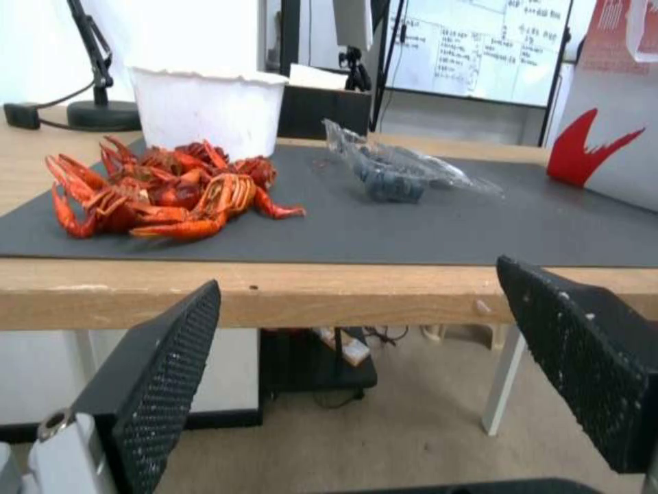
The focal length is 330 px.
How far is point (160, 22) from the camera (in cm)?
73.7
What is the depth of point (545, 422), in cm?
124.4
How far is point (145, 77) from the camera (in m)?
0.412
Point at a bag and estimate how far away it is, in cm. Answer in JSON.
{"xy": [604, 153], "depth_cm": 52.0}
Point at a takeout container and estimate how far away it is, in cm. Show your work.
Position in the image: (232, 110)
Edge pixels: (138, 108), (278, 118)
Apparent span = √((278 - 138)² + (118 - 108)²) = 140 px
Actual span ≈ 18.5 cm
Distance = focal length · actual span / apparent span = 330 · 18.5 / 140 = 43.6 cm
